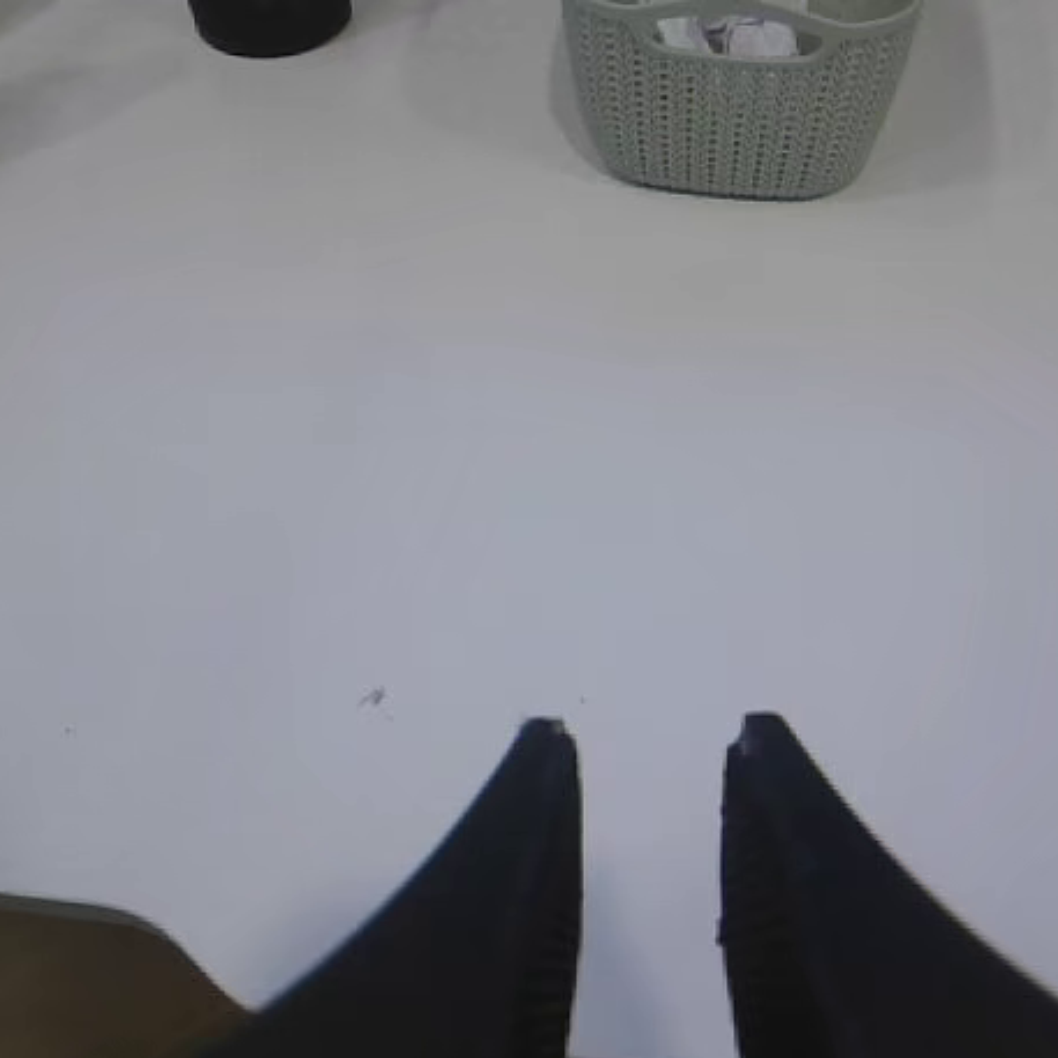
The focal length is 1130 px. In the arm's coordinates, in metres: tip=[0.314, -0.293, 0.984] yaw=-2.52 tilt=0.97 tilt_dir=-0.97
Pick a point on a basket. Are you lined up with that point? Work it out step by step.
Basket: at (746, 119)
Where the gripper would land if lowered vertically: (620, 1024)
Gap right in the picture ≈ 0.054 m
Gap up in the picture ≈ 0.339 m
Picture right, in the arm's axes = (cos(yaw), sin(yaw)) = (cos(-2.52), sin(-2.52)) = (-0.813, -0.582)
Picture up, in the arm's axes = (-sin(yaw), cos(yaw)) = (0.582, -0.813)
Move = gap right · picture right + gap up · picture up = 0.054 · (-0.813, -0.582) + 0.339 · (0.582, -0.813) = (0.153, -0.307) m
New position = tip + move = (0.314, -0.293) + (0.153, -0.307) = (0.467, -0.600) m
Length of the move = √(0.153² + (-0.307)²) = 0.343 m
Lined up (within 0.02 m)? 0.343 ≥ 0.02, so no
